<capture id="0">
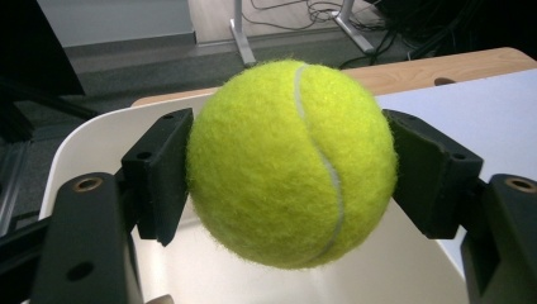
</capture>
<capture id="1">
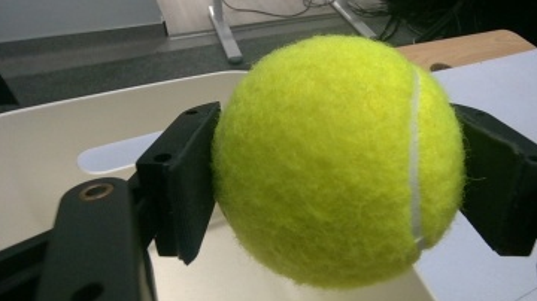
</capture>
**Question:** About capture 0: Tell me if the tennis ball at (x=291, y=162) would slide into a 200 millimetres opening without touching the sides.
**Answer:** yes

